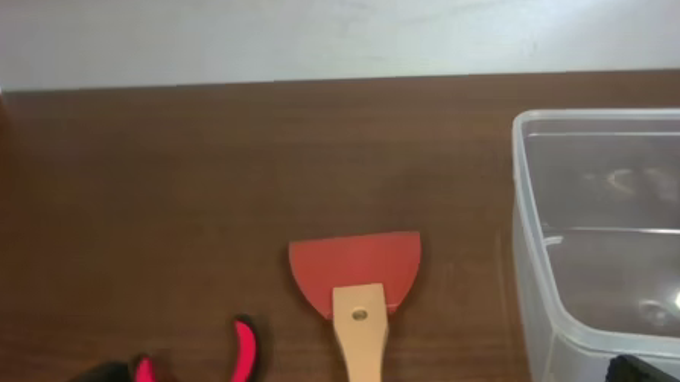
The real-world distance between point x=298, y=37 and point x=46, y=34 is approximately 0.32 m.
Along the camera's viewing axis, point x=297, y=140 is 0.52 m out.
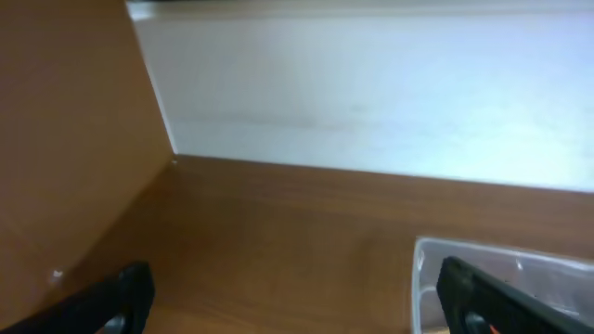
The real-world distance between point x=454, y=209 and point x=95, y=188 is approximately 0.76 m.
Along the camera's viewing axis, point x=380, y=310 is 0.48 m out.
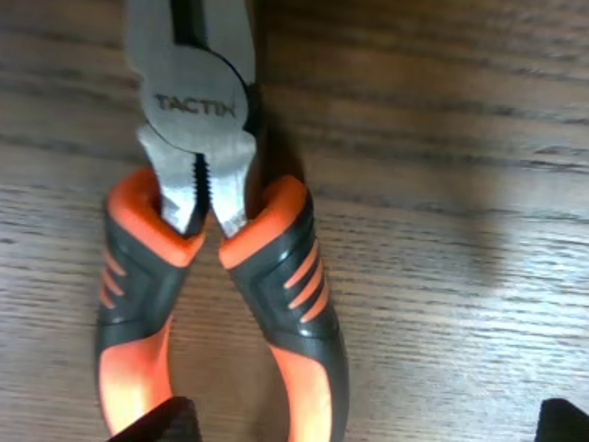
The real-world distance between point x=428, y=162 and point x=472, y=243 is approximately 0.02 m.
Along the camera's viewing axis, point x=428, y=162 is 0.09 m out.
